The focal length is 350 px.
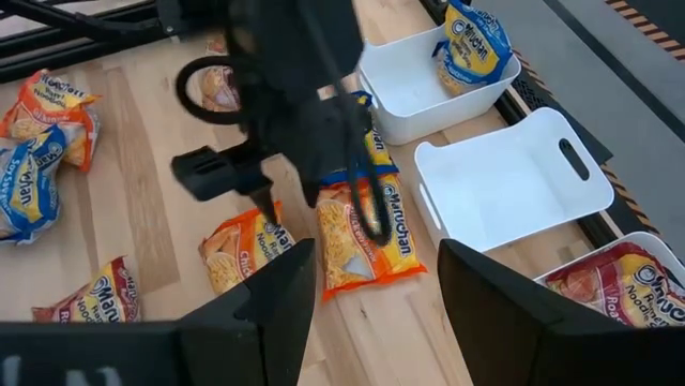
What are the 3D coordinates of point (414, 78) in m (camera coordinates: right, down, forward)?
(0.105, -0.182, 0.541)

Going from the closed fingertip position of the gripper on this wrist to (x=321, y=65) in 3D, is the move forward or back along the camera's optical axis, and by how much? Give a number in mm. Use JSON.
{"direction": "forward", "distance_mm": 89}

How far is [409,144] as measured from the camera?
49.9 centimetres

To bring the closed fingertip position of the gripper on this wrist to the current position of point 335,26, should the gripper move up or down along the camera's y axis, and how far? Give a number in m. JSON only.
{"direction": "up", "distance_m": 0.112}

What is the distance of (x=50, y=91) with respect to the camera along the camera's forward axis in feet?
1.492

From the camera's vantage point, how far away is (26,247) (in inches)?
16.90

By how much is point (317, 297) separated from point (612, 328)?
1.240 ft

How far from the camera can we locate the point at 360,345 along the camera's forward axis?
15.40 inches

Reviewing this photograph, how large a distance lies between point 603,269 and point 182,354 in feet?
1.477

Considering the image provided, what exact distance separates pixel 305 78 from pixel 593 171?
37.4 cm

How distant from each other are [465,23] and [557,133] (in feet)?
0.625

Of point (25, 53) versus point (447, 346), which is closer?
point (447, 346)

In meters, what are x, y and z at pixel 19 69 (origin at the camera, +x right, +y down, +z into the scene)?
(-0.509, -0.196, 0.532)

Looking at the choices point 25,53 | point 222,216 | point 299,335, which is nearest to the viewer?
point 299,335

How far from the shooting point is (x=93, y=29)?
536 mm

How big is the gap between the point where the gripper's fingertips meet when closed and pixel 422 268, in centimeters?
30.9

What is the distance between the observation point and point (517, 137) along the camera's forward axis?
461 mm

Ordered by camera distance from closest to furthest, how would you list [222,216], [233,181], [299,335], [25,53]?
[299,335], [233,181], [222,216], [25,53]

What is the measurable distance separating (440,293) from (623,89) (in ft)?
5.969

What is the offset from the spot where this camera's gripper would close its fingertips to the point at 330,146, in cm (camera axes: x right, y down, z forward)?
(-2.3, -5.5, 14.8)

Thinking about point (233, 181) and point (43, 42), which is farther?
point (43, 42)

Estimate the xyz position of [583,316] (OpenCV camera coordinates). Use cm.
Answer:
(4.2, 2.1, 6.1)

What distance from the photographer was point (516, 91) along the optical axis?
519 millimetres

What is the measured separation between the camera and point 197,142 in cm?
49.7

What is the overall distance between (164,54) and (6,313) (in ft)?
1.365

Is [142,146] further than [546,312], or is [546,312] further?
[142,146]

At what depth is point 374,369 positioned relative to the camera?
38.2 centimetres
